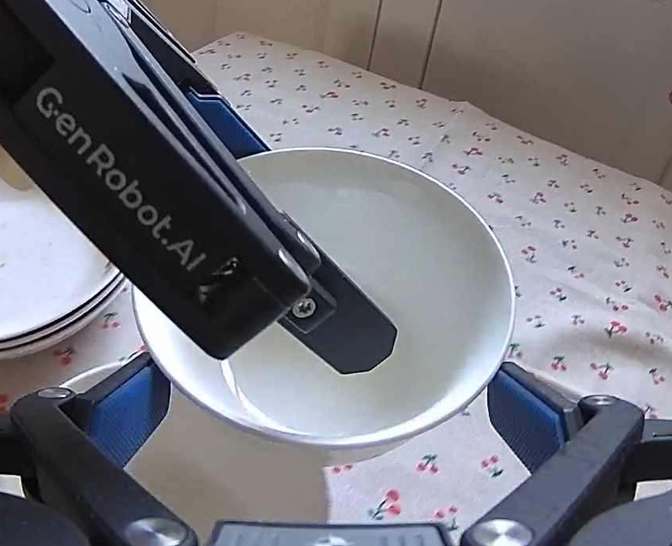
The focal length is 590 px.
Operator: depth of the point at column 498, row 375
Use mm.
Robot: 130
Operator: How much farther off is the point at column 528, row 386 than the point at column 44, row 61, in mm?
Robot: 50
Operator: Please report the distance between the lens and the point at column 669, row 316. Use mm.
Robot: 375
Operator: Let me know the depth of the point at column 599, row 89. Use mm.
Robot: 702
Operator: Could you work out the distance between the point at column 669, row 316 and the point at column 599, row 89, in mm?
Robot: 443
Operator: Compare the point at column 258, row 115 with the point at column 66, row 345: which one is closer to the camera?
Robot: point at column 66, row 345
